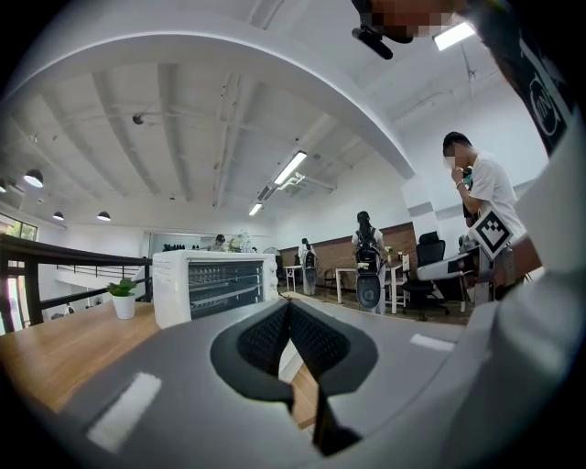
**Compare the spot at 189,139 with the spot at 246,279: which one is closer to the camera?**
spot at 246,279

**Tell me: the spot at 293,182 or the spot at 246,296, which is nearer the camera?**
spot at 246,296

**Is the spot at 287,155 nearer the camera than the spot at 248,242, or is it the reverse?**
spot at 248,242

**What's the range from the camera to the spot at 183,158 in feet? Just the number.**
9.7

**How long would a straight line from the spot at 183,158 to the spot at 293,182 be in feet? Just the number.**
10.2

